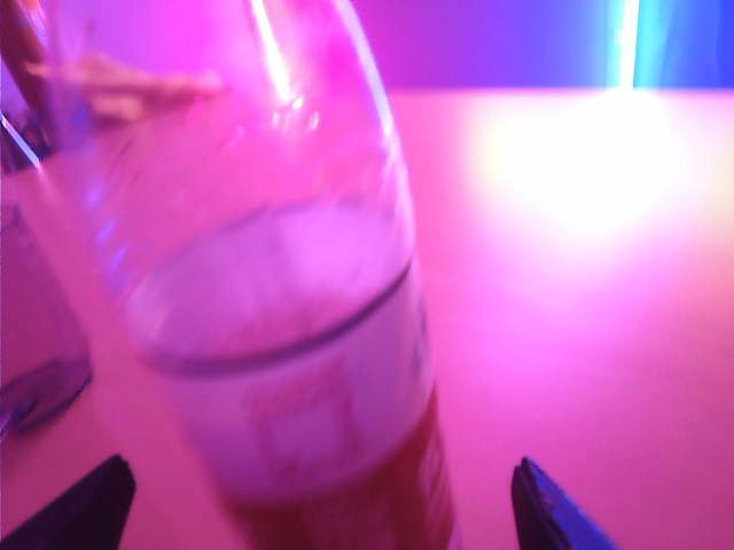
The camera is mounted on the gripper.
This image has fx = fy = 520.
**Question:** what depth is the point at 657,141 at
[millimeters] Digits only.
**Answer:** 436

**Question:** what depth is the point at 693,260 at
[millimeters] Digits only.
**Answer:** 300

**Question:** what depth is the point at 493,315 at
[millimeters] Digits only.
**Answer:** 293

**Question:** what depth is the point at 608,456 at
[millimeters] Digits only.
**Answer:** 208

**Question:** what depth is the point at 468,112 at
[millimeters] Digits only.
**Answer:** 589

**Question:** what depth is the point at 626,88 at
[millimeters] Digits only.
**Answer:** 1593

